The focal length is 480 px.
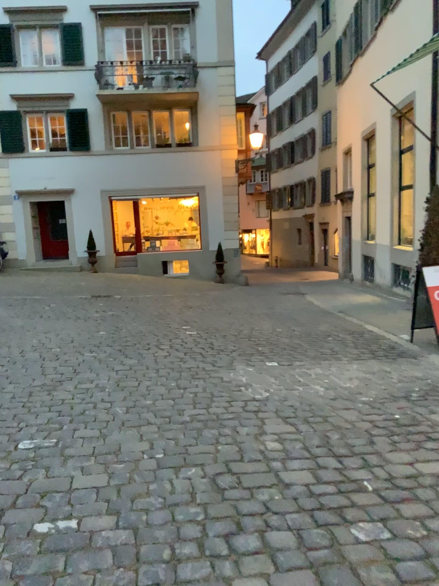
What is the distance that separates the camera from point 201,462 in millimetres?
2750

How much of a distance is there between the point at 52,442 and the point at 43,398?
851 mm

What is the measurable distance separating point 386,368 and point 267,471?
2613 mm

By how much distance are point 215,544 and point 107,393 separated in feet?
7.03

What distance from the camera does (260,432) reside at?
319 centimetres

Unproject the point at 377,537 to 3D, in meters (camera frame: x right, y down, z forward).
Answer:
(0.68, 1.08, 2.07)

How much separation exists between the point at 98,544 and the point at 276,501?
33.5 inches

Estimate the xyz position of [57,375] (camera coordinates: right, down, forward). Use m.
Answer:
(-1.47, 0.81, 4.40)

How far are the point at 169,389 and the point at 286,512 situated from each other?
1.99 meters

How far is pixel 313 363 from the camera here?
497 centimetres

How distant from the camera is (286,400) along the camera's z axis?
385cm

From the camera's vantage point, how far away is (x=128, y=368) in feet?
15.4

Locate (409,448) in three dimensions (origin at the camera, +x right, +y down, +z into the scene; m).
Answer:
(1.18, 1.00, 2.99)

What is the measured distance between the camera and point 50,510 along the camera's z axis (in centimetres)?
227

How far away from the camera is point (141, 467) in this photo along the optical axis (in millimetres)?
2703

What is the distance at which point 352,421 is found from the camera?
11.2 feet

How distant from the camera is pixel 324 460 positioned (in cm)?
281
